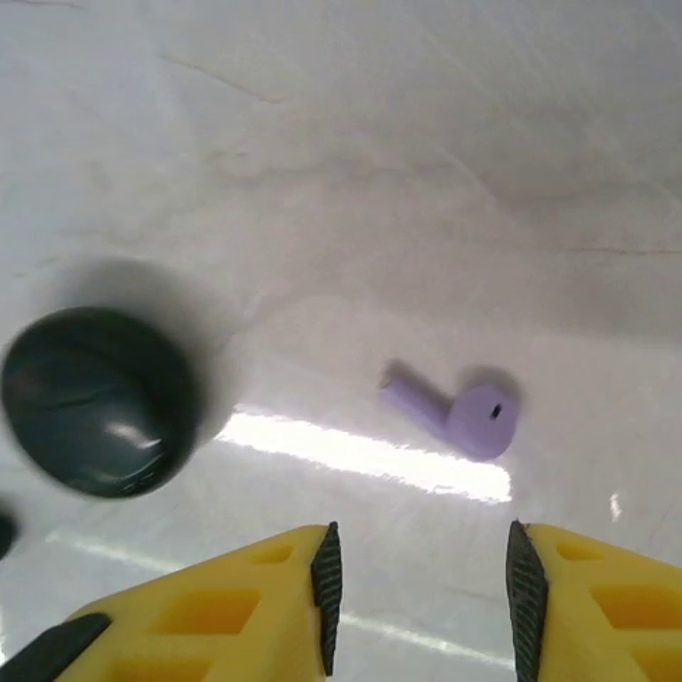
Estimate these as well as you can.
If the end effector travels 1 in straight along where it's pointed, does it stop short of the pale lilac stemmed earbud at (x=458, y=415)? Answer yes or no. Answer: Yes.
